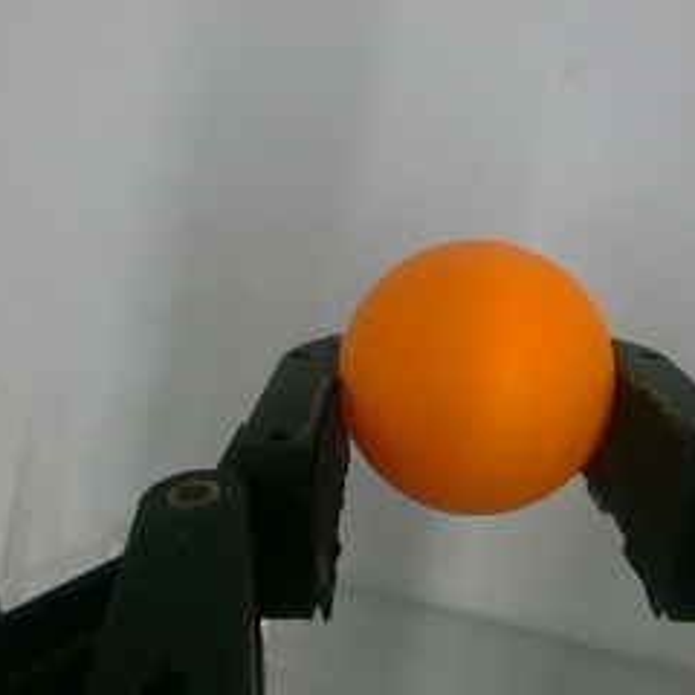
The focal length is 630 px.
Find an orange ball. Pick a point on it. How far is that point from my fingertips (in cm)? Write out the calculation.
Where the fingertips would meet: pixel (467, 389), depth ≈ 11.4 cm
Orange ball: pixel (476, 363), depth ≈ 7.3 cm
Ahead = object depth - fingertip depth = 7.3 - 11.4 = -4.1 cm
Right of the fingertips ≈ -0.2 cm
Down from the fingertips ≈ -0.6 cm
Straight-line distance = sqrt(ahead^2 + right^2 + down^2) = sqrt((-4.1)^2 + (-0.2)^2 + (-0.6)^2) = 4.1 cm
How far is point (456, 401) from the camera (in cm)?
7.3
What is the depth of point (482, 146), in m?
0.193
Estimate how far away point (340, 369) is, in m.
0.086
